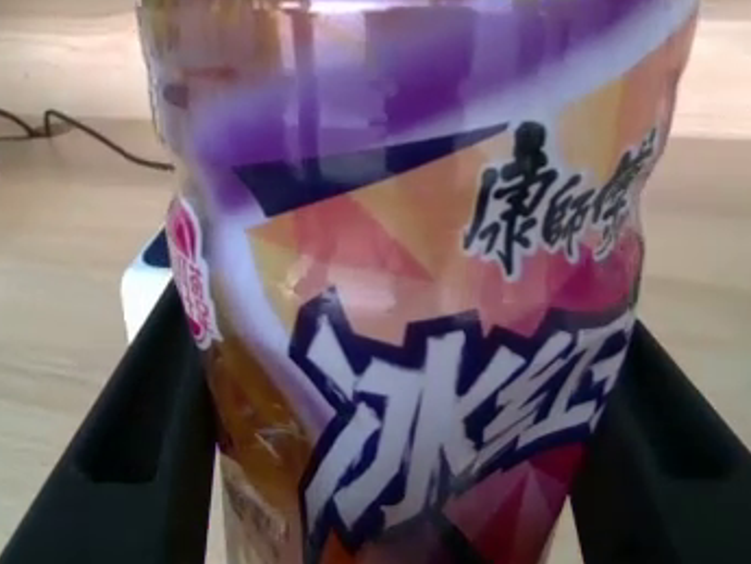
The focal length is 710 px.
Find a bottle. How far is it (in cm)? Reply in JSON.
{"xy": [416, 53], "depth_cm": 6.0}
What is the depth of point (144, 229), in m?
0.512
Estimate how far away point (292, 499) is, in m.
0.088
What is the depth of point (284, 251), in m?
0.072
